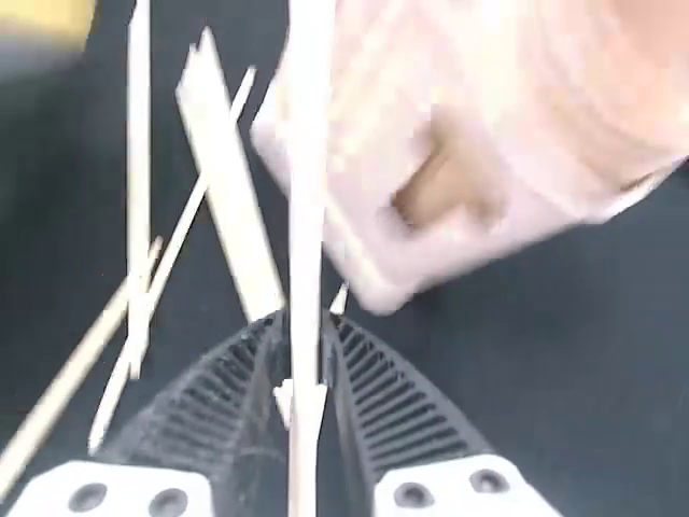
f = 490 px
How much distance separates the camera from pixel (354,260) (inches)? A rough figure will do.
The camera is 11 in from pixel (354,260).
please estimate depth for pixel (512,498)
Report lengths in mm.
It's 74 mm away.
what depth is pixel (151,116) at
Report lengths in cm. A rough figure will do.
Roughly 27 cm from the viewpoint.
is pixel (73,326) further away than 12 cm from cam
Yes
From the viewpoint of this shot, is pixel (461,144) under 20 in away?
Yes
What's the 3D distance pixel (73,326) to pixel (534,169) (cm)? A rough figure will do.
22 cm
